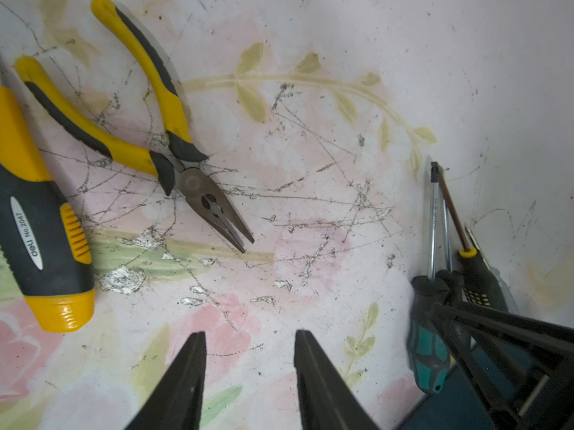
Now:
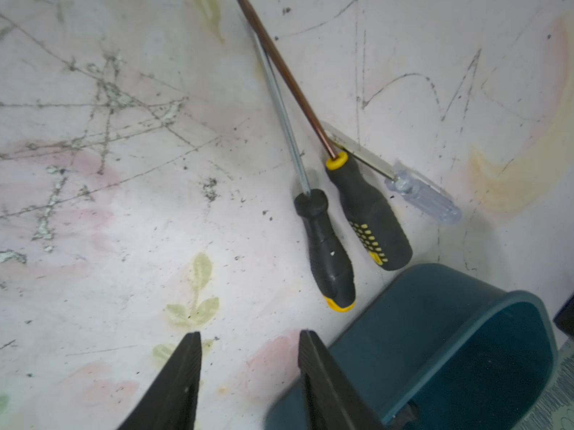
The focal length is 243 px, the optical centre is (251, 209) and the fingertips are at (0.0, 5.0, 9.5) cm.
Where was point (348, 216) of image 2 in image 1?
[469, 288]
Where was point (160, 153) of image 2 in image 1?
[373, 235]
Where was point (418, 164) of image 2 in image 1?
[498, 264]
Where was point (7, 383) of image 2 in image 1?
[246, 376]
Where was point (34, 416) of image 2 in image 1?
[248, 410]
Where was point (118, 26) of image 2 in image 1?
[375, 168]
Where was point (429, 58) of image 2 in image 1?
[510, 202]
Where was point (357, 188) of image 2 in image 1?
[481, 270]
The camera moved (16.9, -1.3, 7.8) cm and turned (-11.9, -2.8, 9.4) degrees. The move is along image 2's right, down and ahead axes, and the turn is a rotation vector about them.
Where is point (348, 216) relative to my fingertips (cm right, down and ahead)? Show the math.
In image 1: (469, 288)
Lens distortion: small
Corrected for the turn = (469, 288) rotated by (11.9, 2.8, -9.4) degrees = (490, 200)
Parallax in x = 490 − 348 = 142 px
Pixels from centre = 490 − 251 = 239 px
Depth = (focal length × move right − pixels from centre × move ahead) / parallax = (243 × 16.9 − 239 × 7.8) / 142 = (4106.7 − 1864.2) / 142 = 2242.5 / 142 = 15.8 cm
Right of the camera = (x − centre x) × depth / focal length = (348 − 251) × 15.8 / 243 = 6.3 cm
Down from the camera = (y − centre y) × depth / focal length = (216 − 209) × 15.8 / 243 = 0.5 cm
From the fingertips = (right, down, depth) − fingertips = (6.3, 0.5, 15.8) − (0.0, 5.0, 9.5) = (6.3, -4.5, 6.3) cm
Between the fingers? no
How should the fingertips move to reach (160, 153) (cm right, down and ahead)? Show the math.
In image 1: (373, 235)
Lens distortion: small
Corrected for the turn = (373, 235) rotated by (11.9, 2.8, -9.4) degrees = (388, 163)
Parallax in x = 388 − 160 = 228 px
Pixels from centre = 388 − 251 = 137 px
Depth = (focal length × move right − pixels from centre × move ahead) / parallax = (243 × 16.9 − 137 × 7.8) / 228 = (4106.7 − 1068.6) / 228 = 3038.1 / 228 = 13.3 cm
Right of the camera ≈ -5.0 cm
Down from the camera ≈ -2.9 cm
From the fingertips = (right, down, depth) − fingertips = (-5.0, -2.9, 13.3) − (0.0, 5.0, 9.5) = (-5.0, -7.9, 3.8) cm
Between the fingers? no
